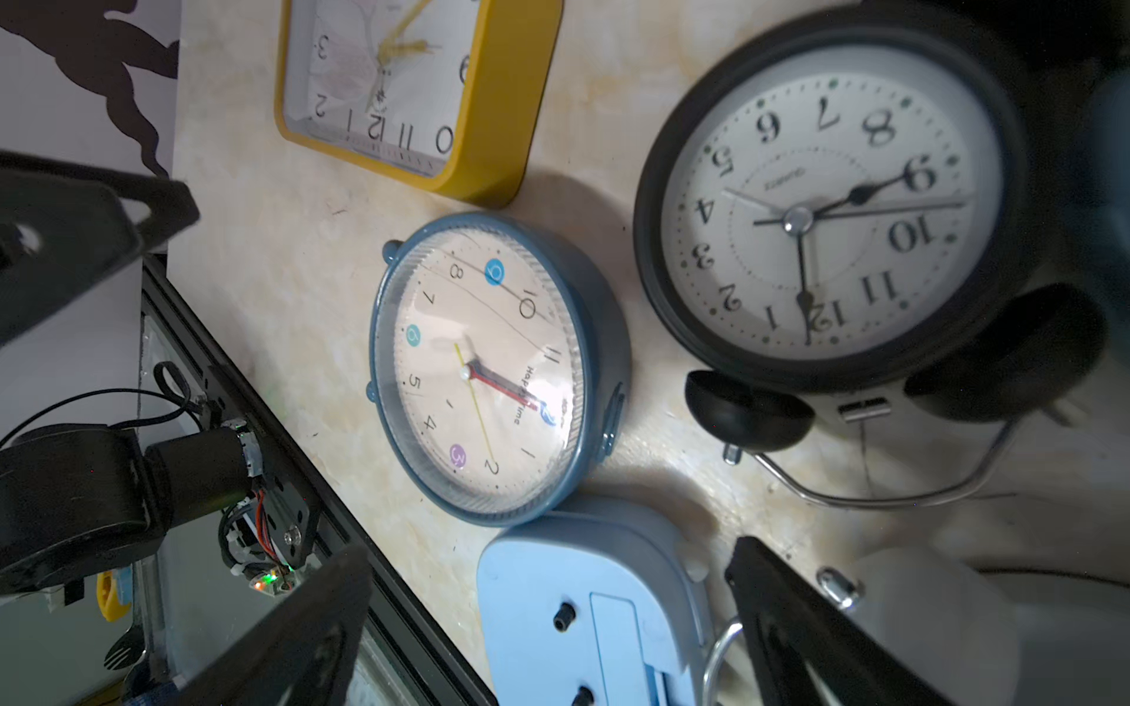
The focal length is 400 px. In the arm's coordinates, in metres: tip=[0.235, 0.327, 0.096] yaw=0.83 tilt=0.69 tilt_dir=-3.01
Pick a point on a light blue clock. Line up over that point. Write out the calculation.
Light blue clock: pixel (587, 612)
Spot straight below the gripper: (659, 462)
Offset right in the image ~ -0.014 m
Offset up in the image ~ -0.044 m
Image right, in the arm's axes = (cos(yaw), sin(yaw)) = (cos(0.83), sin(0.83)) = (0.675, 0.738)
Image up, in the arm's axes = (-sin(yaw), cos(yaw)) = (-0.738, 0.675)
Move = offset right * image right + offset up * image up = -0.014 * (0.675, 0.738) + (-0.044) * (-0.738, 0.675) = (0.023, -0.040) m
Goal = tip + move = (0.235, 0.327) + (0.023, -0.040) = (0.258, 0.287) m
Distance to move = sqrt(0.023**2 + (-0.040)**2) = 0.046 m
Lined up already (within 0.02 m)? 0.046 >= 0.02, so no
